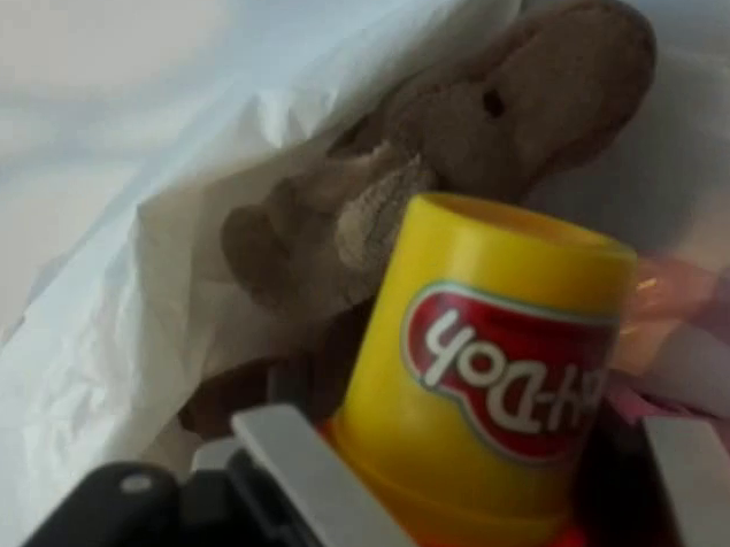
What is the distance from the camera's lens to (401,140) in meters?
0.201

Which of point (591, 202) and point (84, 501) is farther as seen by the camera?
point (591, 202)

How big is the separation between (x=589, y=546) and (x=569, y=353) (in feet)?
0.122

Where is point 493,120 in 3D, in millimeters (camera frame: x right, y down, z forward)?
(29, -35, 200)

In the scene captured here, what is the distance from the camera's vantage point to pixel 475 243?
13.2 cm

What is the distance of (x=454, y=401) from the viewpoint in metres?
0.134

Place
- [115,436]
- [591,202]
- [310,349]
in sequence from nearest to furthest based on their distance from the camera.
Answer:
[115,436]
[310,349]
[591,202]

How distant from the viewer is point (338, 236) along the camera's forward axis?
19.8 cm

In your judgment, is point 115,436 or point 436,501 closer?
point 436,501

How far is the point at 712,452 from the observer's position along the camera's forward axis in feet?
0.442

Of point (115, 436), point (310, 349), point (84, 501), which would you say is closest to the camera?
point (84, 501)

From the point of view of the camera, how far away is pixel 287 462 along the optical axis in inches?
4.67

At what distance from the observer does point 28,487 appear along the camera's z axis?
0.635 feet

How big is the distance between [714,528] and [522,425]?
35mm

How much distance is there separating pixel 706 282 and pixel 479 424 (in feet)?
0.538

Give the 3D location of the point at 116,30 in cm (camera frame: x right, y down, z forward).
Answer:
(-7.5, -7.3, 24.9)

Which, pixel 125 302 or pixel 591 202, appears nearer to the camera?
pixel 125 302

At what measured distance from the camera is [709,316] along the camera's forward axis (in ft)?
0.899

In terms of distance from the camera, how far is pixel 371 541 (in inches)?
3.72

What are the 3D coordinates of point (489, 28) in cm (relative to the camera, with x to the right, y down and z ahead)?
(3.1, -6.3, 22.5)

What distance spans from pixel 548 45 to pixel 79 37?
0.460 feet

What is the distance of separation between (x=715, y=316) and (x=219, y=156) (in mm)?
163

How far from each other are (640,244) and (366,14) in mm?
111
